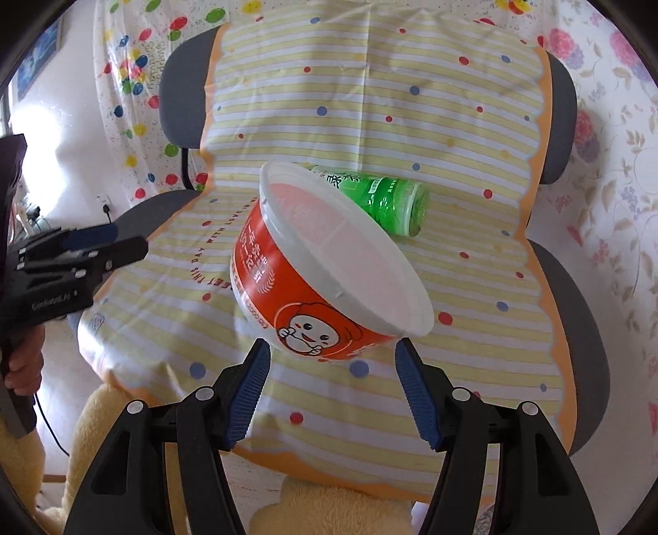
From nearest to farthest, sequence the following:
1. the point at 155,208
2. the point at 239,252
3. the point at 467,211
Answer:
the point at 239,252 → the point at 467,211 → the point at 155,208

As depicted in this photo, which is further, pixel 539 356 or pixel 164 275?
pixel 164 275

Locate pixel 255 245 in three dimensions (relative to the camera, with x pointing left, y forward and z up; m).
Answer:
(0.035, 0.111, 0.016)

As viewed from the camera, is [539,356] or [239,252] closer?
[239,252]

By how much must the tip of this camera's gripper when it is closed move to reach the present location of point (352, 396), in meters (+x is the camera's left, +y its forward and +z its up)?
(-0.014, 0.042, -0.048)

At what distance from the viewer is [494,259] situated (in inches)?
11.20

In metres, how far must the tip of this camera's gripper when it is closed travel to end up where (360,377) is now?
0.07

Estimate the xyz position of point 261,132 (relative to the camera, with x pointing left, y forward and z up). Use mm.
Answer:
(111, 343, 236)

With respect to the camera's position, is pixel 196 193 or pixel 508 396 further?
pixel 196 193

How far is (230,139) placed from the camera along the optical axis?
358 millimetres

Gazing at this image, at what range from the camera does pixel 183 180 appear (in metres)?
0.48

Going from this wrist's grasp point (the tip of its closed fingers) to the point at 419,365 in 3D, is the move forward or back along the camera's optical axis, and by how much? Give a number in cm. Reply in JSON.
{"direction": "back", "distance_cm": 3.9}

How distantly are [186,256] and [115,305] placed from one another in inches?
4.57

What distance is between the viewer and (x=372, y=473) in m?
0.14

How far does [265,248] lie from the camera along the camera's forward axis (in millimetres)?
106

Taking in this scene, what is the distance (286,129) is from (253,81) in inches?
4.26

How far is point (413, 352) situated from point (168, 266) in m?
0.30

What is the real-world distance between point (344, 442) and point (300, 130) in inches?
15.28

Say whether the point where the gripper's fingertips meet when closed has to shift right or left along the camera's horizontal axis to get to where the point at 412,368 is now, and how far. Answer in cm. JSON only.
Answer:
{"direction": "right", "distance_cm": 3.1}

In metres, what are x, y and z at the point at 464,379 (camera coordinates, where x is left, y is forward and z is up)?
(-0.110, 0.177, -0.081)

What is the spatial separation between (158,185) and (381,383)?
85.5 centimetres

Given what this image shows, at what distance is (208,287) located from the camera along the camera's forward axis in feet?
0.76

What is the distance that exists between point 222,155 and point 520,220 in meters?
0.53

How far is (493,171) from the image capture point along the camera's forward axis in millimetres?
303

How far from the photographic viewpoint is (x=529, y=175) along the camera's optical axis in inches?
11.01

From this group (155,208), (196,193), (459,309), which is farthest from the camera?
(196,193)

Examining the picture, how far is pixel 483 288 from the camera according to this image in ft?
0.82
